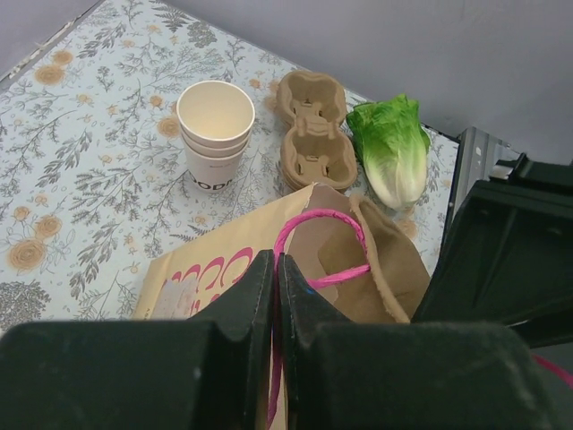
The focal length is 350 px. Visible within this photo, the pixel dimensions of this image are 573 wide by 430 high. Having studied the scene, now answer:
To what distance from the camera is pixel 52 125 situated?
0.504 meters

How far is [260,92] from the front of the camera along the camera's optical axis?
615mm

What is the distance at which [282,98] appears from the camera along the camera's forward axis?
0.533m

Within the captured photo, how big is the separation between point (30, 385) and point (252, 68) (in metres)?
0.670

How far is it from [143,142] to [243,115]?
19.8cm

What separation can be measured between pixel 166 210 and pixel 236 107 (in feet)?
0.582

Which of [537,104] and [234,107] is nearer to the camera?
[234,107]

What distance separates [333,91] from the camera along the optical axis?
0.567m

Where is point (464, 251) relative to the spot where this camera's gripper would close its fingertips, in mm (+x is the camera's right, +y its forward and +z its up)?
(94, 26, 1)

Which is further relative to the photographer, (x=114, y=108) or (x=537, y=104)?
(x=537, y=104)

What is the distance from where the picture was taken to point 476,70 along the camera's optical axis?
0.595 meters

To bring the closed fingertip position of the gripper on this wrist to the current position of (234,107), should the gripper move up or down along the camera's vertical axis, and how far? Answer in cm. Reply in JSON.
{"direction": "up", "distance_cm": 14.8}

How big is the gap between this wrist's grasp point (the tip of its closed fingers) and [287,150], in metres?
0.360

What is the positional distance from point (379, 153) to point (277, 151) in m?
0.159

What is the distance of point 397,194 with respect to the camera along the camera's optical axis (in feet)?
1.693

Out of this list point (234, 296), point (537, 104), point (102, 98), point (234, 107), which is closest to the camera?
point (234, 296)

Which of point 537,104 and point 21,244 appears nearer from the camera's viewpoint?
point 21,244

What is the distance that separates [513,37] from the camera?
535 mm

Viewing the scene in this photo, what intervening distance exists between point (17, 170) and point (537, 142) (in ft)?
2.886

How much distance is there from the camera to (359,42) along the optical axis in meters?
0.625

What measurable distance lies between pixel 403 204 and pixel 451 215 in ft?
0.429

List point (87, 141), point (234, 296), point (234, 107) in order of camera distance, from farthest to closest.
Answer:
point (87, 141), point (234, 107), point (234, 296)

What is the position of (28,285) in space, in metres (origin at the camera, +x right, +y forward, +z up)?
(-0.299, 0.413, -0.080)

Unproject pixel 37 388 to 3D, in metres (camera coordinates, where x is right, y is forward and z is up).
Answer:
(-0.021, 0.030, -0.015)

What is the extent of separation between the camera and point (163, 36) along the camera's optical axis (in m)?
0.621

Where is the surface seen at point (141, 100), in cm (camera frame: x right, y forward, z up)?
(-21.9, 55.5, 18.7)

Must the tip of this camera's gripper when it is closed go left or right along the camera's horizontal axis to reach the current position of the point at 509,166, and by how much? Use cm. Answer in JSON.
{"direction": "right", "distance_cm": 11.1}
